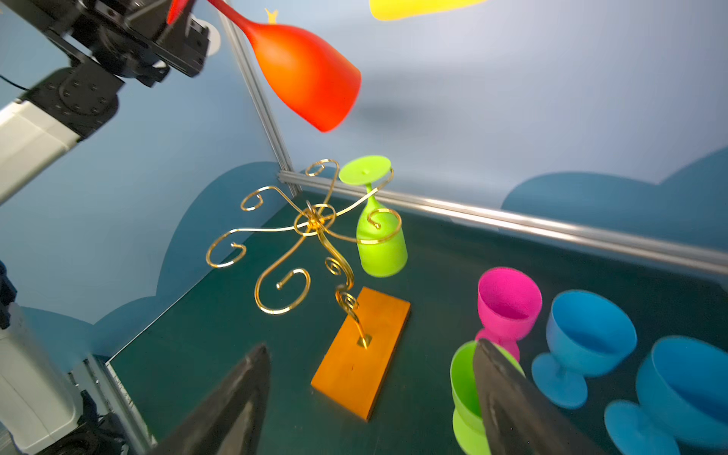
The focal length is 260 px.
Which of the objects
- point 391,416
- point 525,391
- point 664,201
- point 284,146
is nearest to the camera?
point 525,391

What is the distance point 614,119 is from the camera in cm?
44.3

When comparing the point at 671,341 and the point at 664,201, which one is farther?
the point at 664,201

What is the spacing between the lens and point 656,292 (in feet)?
1.59

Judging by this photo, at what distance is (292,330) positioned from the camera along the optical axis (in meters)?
0.58

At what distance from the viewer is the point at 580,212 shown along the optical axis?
22.03 inches

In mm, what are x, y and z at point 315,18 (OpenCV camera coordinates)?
(-126, -431, 622)

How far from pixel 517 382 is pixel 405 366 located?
18.60 inches

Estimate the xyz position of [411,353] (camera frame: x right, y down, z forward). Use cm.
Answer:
(8.6, 26.5, 49.5)

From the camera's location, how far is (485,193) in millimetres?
652

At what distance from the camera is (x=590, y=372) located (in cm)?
32.7

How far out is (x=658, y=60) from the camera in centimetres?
37.9

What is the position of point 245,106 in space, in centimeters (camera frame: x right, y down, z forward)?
(-41.1, -31.9, 86.3)

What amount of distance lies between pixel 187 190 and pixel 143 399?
1.594 ft

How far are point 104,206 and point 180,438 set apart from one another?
824mm

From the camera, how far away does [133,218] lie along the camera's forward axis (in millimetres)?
671

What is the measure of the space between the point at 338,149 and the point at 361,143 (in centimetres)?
10.2

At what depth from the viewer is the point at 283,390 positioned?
491mm

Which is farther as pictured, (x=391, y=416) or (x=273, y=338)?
(x=273, y=338)

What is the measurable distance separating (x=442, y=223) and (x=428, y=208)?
0.219 ft

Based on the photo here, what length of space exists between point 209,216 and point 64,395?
0.51 m

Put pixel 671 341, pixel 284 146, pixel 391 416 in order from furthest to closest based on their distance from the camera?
pixel 284 146
pixel 391 416
pixel 671 341

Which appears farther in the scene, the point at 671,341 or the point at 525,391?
the point at 671,341
